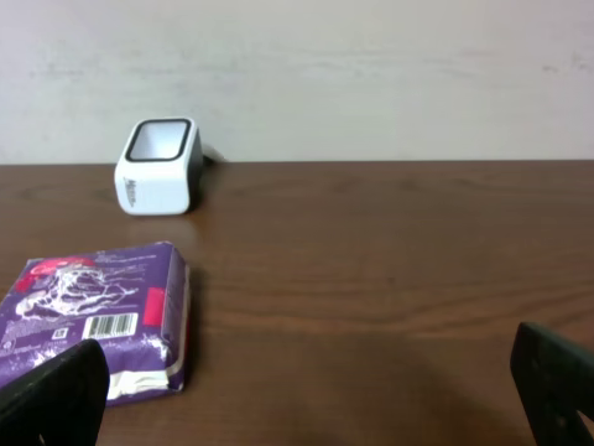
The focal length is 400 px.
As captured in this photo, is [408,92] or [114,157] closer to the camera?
[408,92]

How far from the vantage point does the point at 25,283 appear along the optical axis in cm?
30.3

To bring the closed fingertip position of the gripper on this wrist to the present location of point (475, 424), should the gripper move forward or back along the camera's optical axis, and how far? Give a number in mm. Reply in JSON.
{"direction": "forward", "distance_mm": 156}

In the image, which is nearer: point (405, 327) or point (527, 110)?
point (405, 327)

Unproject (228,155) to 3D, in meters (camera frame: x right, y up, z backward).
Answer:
(-0.107, 0.105, -0.627)

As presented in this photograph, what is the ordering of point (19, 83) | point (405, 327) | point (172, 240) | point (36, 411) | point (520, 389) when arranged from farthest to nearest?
point (19, 83)
point (172, 240)
point (405, 327)
point (520, 389)
point (36, 411)

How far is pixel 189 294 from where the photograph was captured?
14.61 inches

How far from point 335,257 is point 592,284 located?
0.233 metres

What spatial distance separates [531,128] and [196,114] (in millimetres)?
486

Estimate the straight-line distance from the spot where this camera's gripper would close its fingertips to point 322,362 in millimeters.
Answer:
215

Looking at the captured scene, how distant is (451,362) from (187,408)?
190 mm

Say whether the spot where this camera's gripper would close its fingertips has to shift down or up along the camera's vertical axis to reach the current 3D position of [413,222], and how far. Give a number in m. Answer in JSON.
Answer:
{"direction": "up", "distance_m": 0.035}

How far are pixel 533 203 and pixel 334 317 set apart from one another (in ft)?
1.026

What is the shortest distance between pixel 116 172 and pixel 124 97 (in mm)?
181

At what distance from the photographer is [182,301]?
1.018 ft

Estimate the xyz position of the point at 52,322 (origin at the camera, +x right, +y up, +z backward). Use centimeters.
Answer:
(-16.0, -6.5, -26.3)

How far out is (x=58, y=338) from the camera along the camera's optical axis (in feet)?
0.828

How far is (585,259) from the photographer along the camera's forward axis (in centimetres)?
38.7

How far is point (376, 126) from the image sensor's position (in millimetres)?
584

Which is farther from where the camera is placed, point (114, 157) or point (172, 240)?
point (114, 157)

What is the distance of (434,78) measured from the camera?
1.776 feet

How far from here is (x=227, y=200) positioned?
1.719ft

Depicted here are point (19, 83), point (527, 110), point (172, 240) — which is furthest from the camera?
point (19, 83)

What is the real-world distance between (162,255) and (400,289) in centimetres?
20.8

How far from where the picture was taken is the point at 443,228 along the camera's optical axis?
444 millimetres

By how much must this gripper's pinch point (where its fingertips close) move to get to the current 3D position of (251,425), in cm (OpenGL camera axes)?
(-2.9, -9.6, -16.4)

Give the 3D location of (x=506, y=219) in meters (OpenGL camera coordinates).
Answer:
(0.240, 0.004, -0.455)
